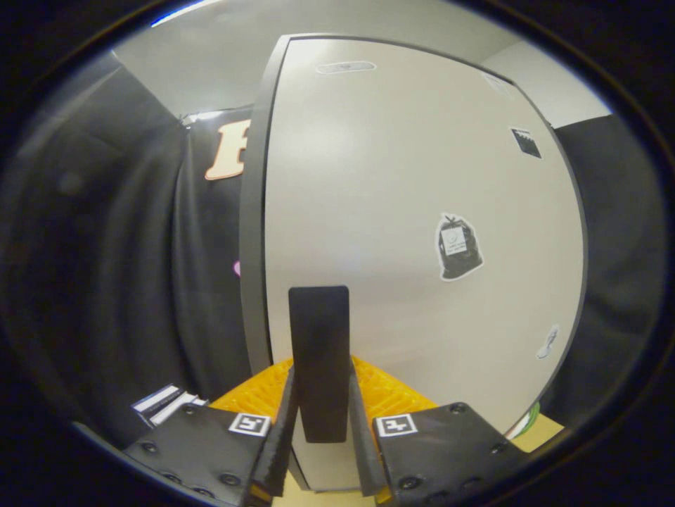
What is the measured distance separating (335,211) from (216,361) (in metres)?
0.86

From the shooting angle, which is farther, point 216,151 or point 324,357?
point 216,151

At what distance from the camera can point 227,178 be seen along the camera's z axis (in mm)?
790

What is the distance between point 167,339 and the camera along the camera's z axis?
63.2cm

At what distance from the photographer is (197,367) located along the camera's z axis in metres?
0.67

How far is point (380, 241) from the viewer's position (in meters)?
0.16

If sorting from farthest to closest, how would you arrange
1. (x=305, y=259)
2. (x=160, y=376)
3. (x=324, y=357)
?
(x=160, y=376) > (x=305, y=259) > (x=324, y=357)

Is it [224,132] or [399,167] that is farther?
[224,132]

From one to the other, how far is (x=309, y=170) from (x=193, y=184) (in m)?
0.89

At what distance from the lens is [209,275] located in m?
0.72

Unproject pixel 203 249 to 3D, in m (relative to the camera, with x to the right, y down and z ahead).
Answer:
(-0.484, -0.021, 0.736)

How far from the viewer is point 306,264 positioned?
0.15 metres

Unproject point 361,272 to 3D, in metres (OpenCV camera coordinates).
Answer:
(0.016, 0.015, 0.153)

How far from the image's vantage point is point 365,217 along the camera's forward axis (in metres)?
0.16

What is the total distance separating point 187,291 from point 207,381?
0.42m

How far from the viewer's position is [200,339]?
2.273 ft

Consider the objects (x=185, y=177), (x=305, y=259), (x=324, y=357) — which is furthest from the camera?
(x=185, y=177)

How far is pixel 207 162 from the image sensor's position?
0.81 metres

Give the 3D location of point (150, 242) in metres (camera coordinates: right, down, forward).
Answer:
(-0.685, -0.055, 0.640)

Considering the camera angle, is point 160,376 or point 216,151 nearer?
point 160,376

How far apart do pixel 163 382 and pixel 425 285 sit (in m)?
0.95

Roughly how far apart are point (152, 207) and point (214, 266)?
37.7cm

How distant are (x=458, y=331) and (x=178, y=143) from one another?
3.935 feet
